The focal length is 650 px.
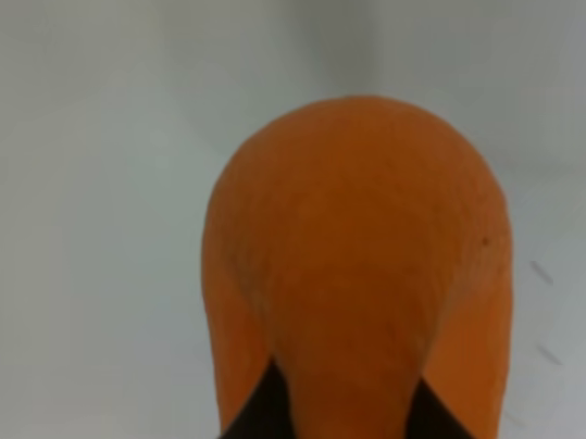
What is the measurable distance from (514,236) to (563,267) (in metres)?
0.020

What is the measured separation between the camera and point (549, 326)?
0.229m

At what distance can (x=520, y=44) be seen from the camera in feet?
0.650

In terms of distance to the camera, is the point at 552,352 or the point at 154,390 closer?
the point at 552,352

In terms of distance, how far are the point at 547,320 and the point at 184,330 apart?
0.134 metres

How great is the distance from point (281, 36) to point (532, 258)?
112 mm

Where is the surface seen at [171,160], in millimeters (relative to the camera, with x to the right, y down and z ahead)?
(-43, -21, 232)

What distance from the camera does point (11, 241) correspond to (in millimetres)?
254

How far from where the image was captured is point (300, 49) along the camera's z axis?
0.210 m

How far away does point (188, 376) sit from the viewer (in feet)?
0.859

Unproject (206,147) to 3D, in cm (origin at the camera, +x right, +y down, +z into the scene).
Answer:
(-3.0, -2.5, 22.8)

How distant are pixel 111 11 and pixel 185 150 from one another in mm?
50

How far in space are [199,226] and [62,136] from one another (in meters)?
0.057

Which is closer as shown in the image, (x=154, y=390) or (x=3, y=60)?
(x=3, y=60)

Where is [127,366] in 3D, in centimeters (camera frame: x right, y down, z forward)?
(-6.6, 5.9, 26.5)

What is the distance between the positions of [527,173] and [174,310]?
0.452 feet

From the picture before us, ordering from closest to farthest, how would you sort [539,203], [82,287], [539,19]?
[539,19] → [539,203] → [82,287]

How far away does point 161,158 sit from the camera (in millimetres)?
232

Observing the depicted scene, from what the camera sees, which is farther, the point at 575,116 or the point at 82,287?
the point at 82,287

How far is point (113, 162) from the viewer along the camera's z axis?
236 millimetres

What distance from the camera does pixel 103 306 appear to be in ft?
0.845

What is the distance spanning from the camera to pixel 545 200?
214 millimetres

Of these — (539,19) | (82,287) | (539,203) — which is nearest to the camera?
(539,19)
